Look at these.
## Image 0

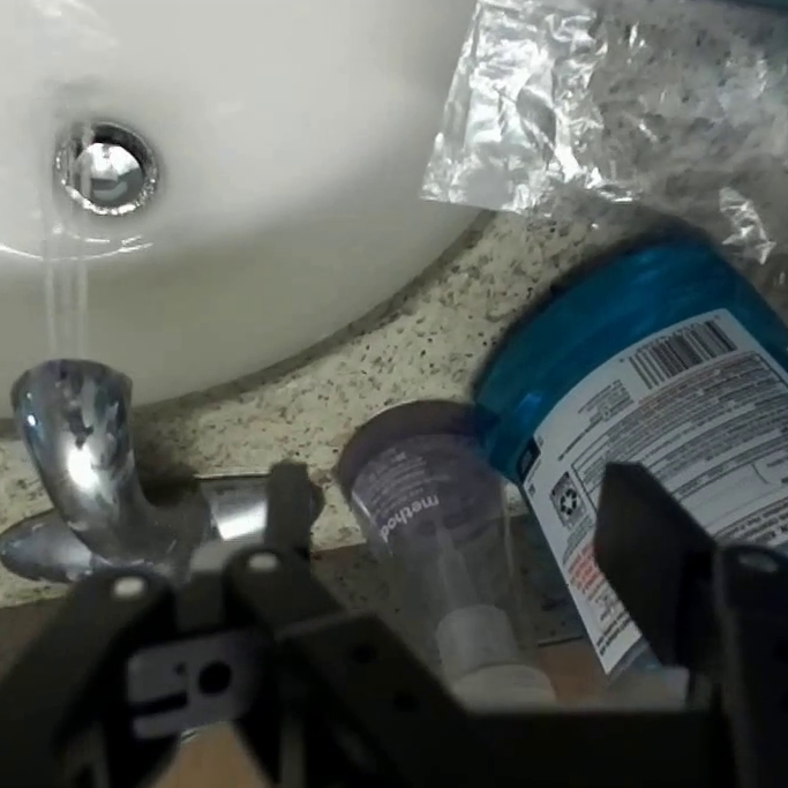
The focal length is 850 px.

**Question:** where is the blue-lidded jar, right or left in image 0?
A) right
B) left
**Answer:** A

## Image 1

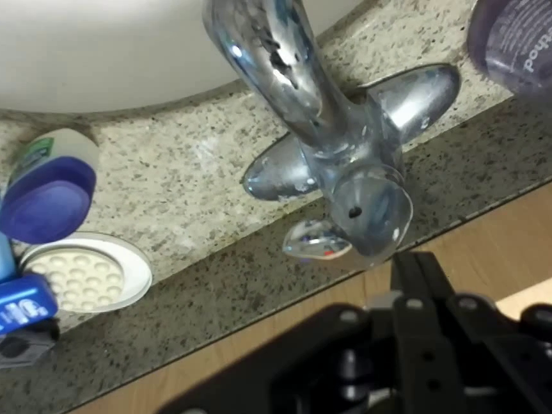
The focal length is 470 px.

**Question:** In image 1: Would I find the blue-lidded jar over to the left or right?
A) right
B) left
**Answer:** B

